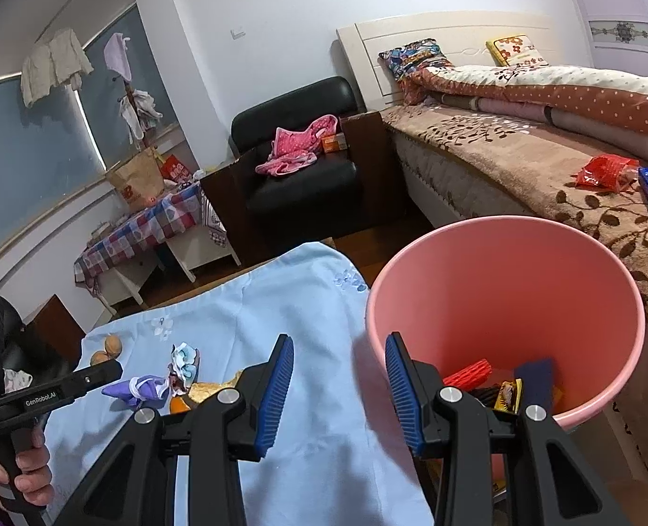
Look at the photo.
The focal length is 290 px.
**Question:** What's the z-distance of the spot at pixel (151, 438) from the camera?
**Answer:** About 5.7 cm.

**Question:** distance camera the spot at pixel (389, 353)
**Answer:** About 11.0 cm.

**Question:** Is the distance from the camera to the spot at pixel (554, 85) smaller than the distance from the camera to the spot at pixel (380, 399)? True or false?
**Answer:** False.

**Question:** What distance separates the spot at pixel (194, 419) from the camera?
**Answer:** About 6.6 cm.

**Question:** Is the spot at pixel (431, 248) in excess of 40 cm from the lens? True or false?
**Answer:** False.

